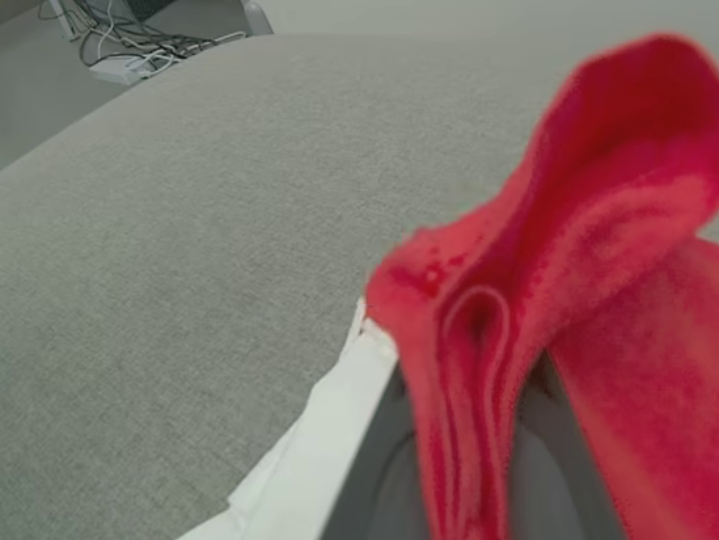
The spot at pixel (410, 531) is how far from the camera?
about 6.7 centimeters
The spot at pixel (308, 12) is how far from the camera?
about 102.2 centimeters
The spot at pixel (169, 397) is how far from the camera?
about 25.6 centimeters
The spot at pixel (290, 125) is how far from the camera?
about 40.8 centimeters
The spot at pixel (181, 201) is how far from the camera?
about 37.3 centimeters
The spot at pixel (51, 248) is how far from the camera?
about 38.5 centimeters
